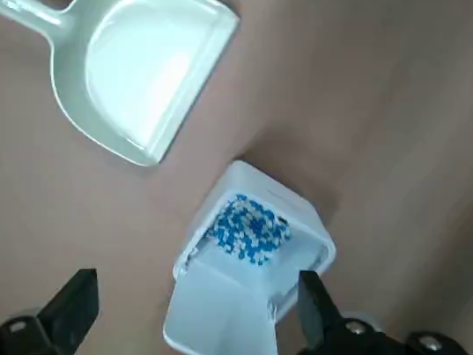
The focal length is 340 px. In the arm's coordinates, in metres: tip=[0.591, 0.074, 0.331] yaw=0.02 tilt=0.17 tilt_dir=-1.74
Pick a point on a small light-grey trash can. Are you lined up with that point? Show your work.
Small light-grey trash can: at (247, 269)
Going straight down, the gripper lands at: (224, 130)
Error right in the image ≈ 0.036 m
Error up in the image ≈ -0.204 m
Image right, in the arm's axes = (cos(yaw), sin(yaw)) = (cos(0.02), sin(0.02)) = (1.000, 0.020)
Image up, in the arm's axes = (-sin(yaw), cos(yaw)) = (-0.020, 1.000)
Move = error right × image right + error up × image up = 0.036 × (1.000, 0.020) + (-0.204) × (-0.020, 1.000) = (0.040, -0.203) m
Goal = tip + move = (0.591, 0.074) + (0.040, -0.203) = (0.631, -0.129) m
Length of the move = √(0.040² + (-0.203)²) = 0.207 m
Lined up (within 0.02 m)? 0.207 ≥ 0.02, so no
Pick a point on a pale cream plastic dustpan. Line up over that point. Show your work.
Pale cream plastic dustpan: at (143, 62)
Going straight down, the gripper lands at: (224, 130)
Error right in the image ≈ -0.107 m
Error up in the image ≈ 0.092 m
Image right, in the arm's axes = (cos(yaw), sin(yaw)) = (cos(0.02), sin(0.02)) = (1.000, 0.020)
Image up, in the arm's axes = (-sin(yaw), cos(yaw)) = (-0.020, 1.000)
Move = error right × image right + error up × image up = -0.107 × (1.000, 0.020) + 0.092 × (-0.020, 1.000) = (-0.109, 0.090) m
Goal = tip + move = (0.591, 0.074) + (-0.109, 0.090) = (0.482, 0.164) m
Length of the move = √((-0.109)² + 0.090²) = 0.141 m
Lined up already (within 0.02 m)? 0.141 ≥ 0.02, so no
